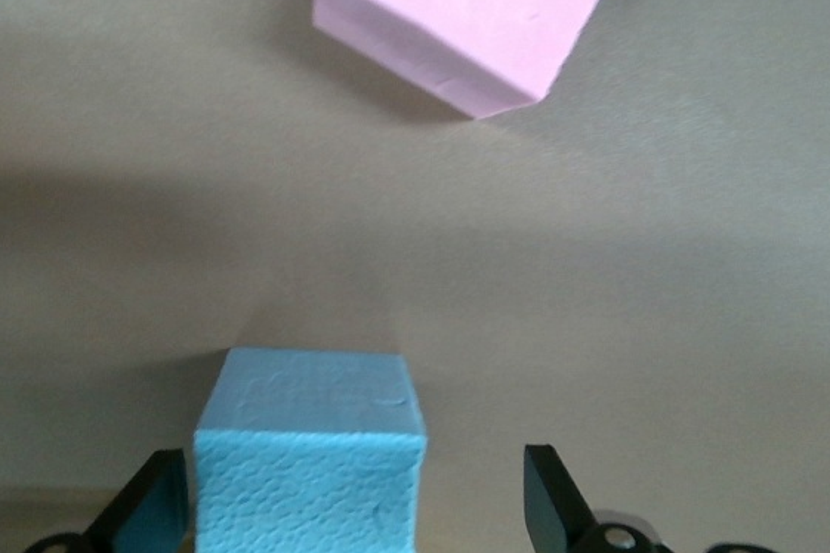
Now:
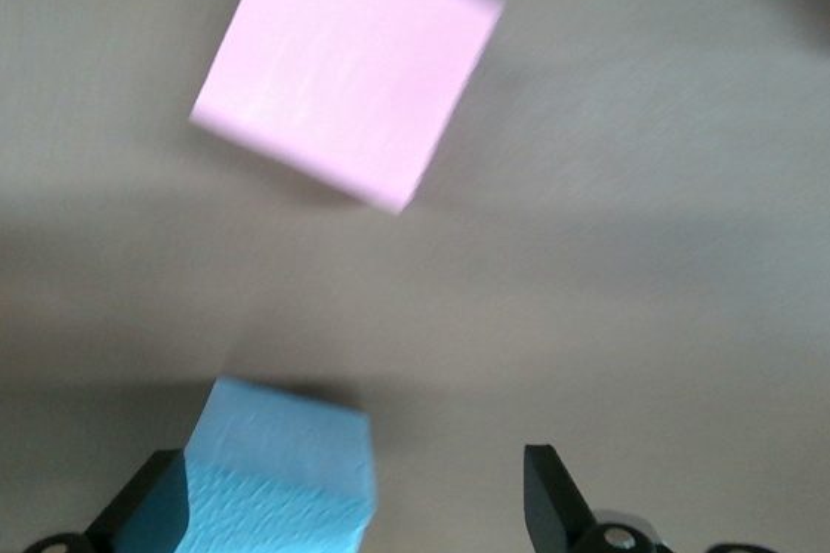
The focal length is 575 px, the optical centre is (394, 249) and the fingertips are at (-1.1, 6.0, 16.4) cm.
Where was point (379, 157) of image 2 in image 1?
[526, 31]
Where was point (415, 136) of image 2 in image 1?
[567, 10]
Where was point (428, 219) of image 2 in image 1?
[521, 146]
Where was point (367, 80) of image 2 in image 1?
out of view
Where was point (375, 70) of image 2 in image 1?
out of view
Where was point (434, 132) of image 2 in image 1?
[589, 7]
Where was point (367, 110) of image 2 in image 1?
out of view
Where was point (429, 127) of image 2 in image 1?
[585, 1]
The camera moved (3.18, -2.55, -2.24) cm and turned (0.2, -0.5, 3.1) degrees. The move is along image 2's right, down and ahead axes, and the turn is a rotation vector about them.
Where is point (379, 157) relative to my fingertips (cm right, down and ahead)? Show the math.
Same point in image 1: (526, 31)
Lens distortion: small
Corrected for the turn = (526, 31) rotated by (-0.2, 0.5, -3.1) degrees = (519, 26)
Parallax in x = 519 - 379 = 140 px
Pixels from centre = 519 - 394 = 125 px
Depth = (focal length * move right - pixels from centre * move ahead) / parallax = (575 * 3.18 - 125 * (-2.24)) / 140 = (1828.5 - (-280)) / 140 = 2108.5 / 140 = 15.1 cm
Right of the camera = (x - centre x) * depth / focal length = (379 - 394) * 15.1 / 575 = -0.4 cm
Down from the camera = (y - centre y) * depth / focal length = (157 - 249) * 15.1 / 575 = -2.4 cm
Offset = (right, down, depth) - fingertips = (-0.4, -2.4, 15.1) - (-1.1, 6.0, 16.4) = (0.7, -8.4, -1.3) cm
Between the fingers? no
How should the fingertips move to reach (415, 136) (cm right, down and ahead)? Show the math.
Same point in image 1: (567, 10)
Lens distortion: small
Corrected for the turn = (567, 10) rotated by (-0.2, 0.5, -3.1) degrees = (559, 3)
Parallax in x = 559 - 415 = 144 px
Pixels from centre = 559 - 394 = 165 px
Depth = (focal length * move right - pixels from centre * move ahead) / parallax = (575 * 3.18 - 165 * (-2.24)) / 144 = (1828.5 - (-369.6)) / 144 = 2198.1 / 144 = 15.3 cm
Right of the camera = (x - centre x) * depth / focal length = (415 - 394) * 15.3 / 575 = 0.6 cm
Down from the camera = (y - centre y) * depth / focal length = (136 - 249) * 15.3 / 575 = -3.0 cm
Offset = (right, down, depth) - fingertips = (0.6, -3.0, 15.3) - (-1.1, 6.0, 16.4) = (1.7, -9.0, -1.1) cm
Between the fingers? no
